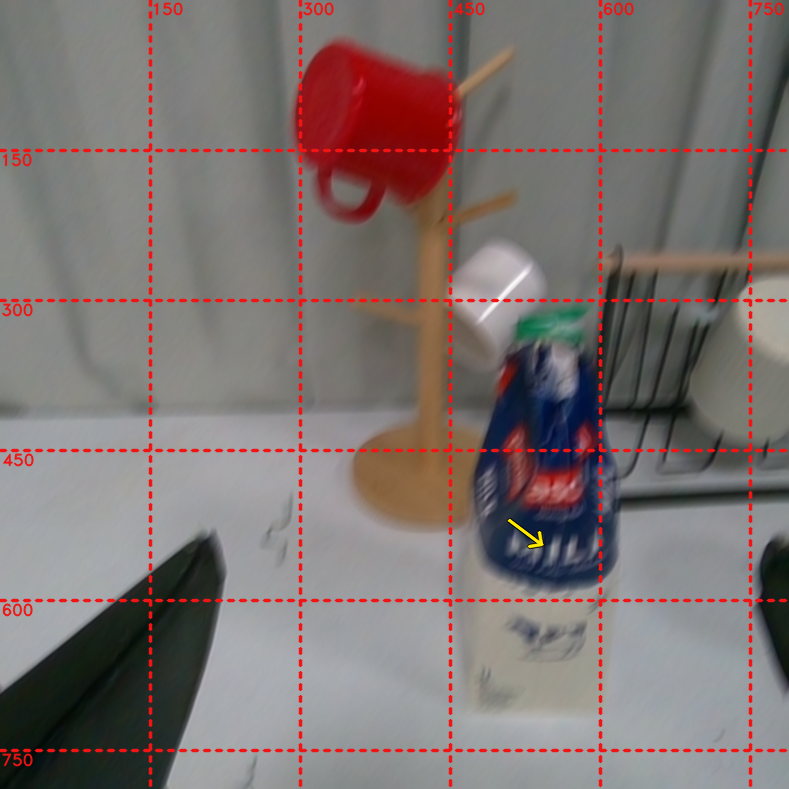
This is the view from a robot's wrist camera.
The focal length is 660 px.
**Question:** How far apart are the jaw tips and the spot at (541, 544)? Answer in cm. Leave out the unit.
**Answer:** 18

